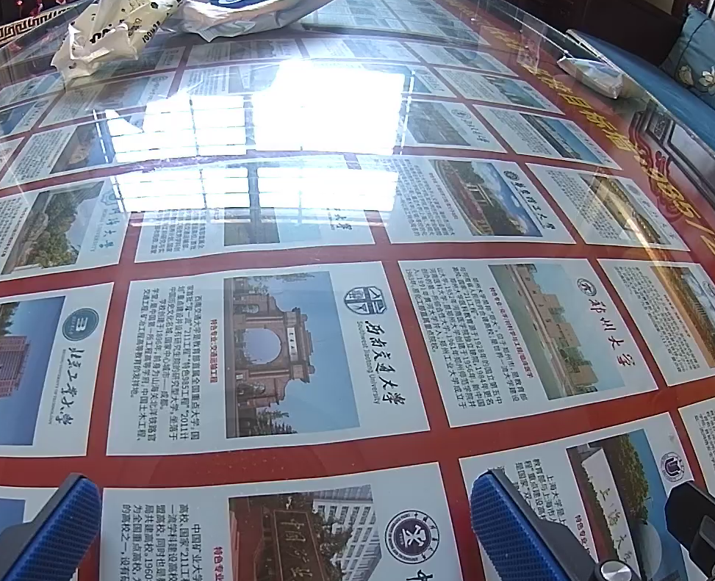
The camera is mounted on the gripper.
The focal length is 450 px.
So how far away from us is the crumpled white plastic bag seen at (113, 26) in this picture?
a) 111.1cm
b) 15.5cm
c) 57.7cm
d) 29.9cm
d)
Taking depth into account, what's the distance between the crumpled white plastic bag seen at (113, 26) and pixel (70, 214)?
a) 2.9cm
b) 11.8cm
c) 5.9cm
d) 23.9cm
d)
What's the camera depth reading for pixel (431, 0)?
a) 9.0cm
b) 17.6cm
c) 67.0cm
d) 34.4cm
c)
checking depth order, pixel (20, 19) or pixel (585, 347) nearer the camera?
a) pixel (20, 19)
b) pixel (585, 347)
b)
